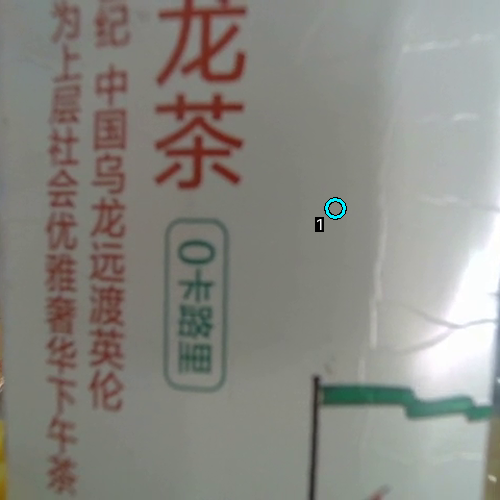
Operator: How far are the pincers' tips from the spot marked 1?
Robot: about 61 mm
